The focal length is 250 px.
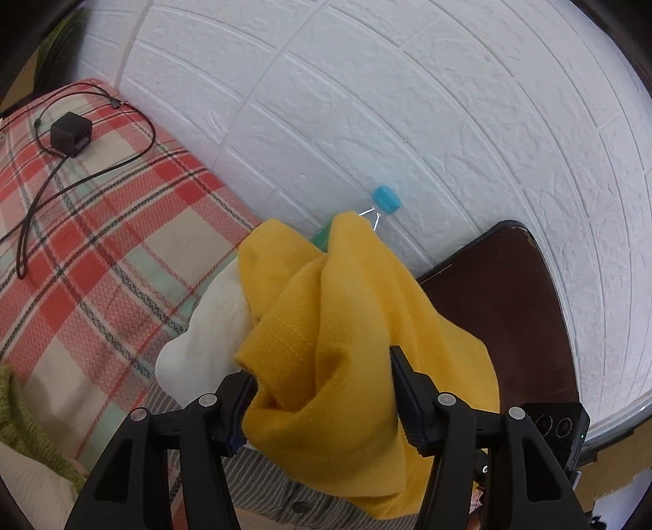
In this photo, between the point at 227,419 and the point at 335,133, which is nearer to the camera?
the point at 227,419

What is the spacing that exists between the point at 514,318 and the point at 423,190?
0.682ft

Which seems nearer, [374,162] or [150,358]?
[150,358]

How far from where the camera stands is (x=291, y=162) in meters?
0.248

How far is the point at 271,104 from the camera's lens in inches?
8.13

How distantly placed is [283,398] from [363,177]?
0.738 ft

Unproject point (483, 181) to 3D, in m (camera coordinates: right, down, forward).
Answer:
(0.158, -0.105, 0.203)

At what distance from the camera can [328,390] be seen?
7.8 centimetres

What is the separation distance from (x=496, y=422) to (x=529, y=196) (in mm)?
246

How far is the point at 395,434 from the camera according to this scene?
8.6cm

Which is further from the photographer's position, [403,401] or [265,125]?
[265,125]

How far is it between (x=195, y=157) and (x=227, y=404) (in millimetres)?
308

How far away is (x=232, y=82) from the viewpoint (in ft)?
0.630

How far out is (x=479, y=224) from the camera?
233 millimetres

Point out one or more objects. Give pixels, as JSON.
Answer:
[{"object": "plaid bed", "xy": [81, 227]}]

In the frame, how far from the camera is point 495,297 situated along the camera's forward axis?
0.854ft

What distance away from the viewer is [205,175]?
0.859ft

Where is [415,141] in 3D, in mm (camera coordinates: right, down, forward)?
(84, -137, 201)
